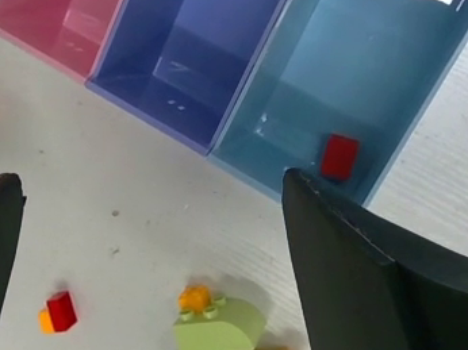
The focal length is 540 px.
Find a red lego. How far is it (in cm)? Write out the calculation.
Location: (64, 318)
Edges: (55, 293), (67, 330)
Span in the image = √((67 − 55)² + (330 − 293)²) = 39 px
Actual span ≈ 2.7 cm
Distance from the camera = focal length × actual span / span in the image = 540 × 2.7 / 39 = 37.4 cm
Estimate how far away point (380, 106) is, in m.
0.291
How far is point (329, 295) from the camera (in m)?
0.106
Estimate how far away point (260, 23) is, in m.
0.312
